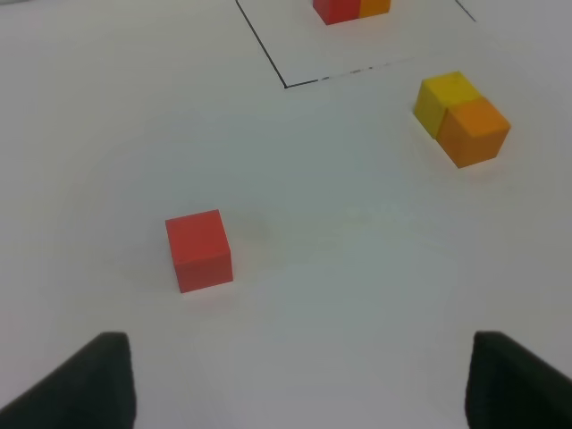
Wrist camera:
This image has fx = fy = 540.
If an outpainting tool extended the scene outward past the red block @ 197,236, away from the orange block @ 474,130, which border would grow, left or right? left
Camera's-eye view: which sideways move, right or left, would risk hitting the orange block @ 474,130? right
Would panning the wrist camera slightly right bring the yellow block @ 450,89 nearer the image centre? yes
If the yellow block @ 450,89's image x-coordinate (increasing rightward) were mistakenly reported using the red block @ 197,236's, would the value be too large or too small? too small
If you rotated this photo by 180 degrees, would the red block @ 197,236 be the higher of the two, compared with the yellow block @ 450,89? yes
